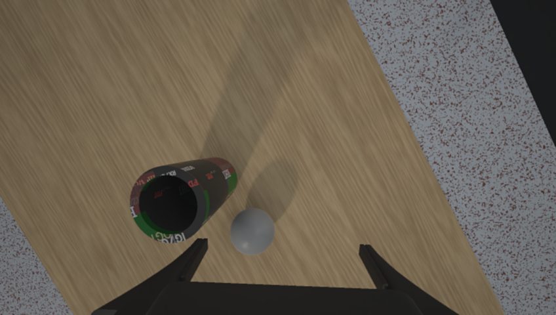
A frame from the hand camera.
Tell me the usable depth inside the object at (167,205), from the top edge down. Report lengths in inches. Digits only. 2.7
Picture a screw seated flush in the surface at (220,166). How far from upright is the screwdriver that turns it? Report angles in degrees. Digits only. 88
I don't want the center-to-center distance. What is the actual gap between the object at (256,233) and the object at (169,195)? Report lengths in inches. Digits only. 0.6
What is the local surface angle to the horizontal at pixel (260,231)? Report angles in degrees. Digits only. 37
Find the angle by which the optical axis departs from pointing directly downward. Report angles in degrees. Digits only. 6
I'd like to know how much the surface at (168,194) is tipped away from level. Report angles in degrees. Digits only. 89
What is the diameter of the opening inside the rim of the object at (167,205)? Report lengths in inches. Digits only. 1.3
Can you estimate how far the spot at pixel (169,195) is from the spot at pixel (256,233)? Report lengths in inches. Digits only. 2.6
